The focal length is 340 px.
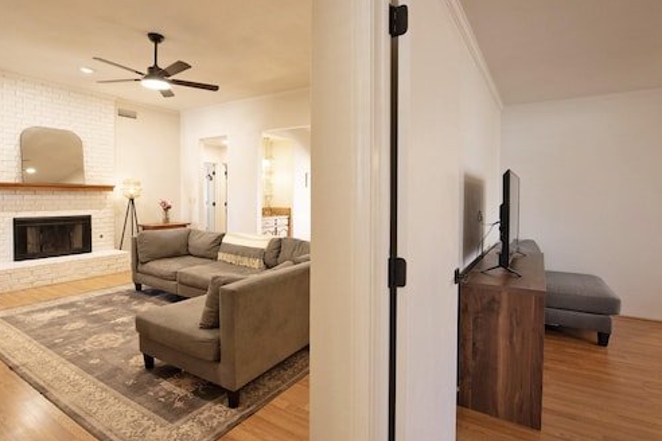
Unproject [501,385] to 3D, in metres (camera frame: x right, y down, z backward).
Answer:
(1.04, 1.00, -2.13)

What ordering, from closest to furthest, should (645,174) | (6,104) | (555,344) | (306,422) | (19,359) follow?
1. (306,422)
2. (19,359)
3. (555,344)
4. (645,174)
5. (6,104)

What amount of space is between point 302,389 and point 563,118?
429 cm

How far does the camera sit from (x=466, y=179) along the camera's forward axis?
2.24 m

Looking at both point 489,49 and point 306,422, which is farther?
point 489,49

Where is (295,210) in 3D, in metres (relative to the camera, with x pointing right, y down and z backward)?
(-0.78, -0.24, -7.46)

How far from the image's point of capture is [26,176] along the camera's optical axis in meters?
4.81

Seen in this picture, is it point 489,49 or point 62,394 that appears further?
point 489,49

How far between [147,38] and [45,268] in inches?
135

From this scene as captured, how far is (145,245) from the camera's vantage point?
4324mm

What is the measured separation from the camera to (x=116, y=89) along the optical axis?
206 inches

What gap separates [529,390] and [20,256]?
6219 mm

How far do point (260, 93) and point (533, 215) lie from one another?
4431mm

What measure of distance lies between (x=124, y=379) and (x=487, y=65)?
393 centimetres

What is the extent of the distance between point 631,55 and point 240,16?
3434 mm

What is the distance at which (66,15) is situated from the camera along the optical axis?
3003mm

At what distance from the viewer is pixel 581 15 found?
2.25 meters

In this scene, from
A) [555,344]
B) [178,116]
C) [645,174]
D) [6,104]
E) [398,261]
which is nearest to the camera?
[398,261]

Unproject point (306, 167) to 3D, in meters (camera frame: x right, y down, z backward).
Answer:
(-0.53, -1.14, -7.15)

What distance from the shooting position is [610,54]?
2848mm

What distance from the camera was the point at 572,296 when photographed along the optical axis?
3.19m

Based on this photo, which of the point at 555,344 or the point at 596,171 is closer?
the point at 555,344

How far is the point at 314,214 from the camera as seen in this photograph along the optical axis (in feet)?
3.44
